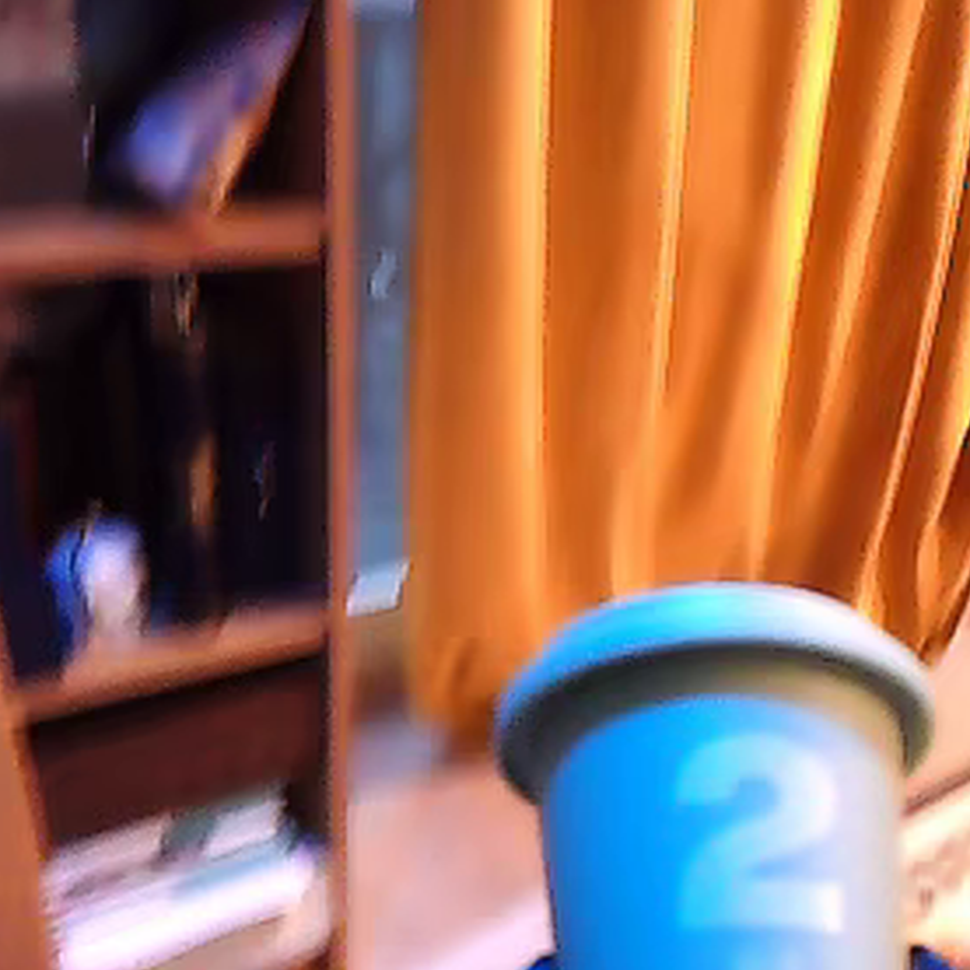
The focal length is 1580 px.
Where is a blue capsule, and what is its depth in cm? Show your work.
Location: (716, 891)
Endpoints: (551, 899), (901, 899)
Apparent size = 901 - 551 = 350 px
True size: about 2.6 cm
Depth = focal length * true size / apparent size = 1580 * 2.6 / 350 = 11.7 cm
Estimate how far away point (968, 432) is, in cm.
201.9
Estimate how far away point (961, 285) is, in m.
1.802
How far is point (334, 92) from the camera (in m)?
1.083
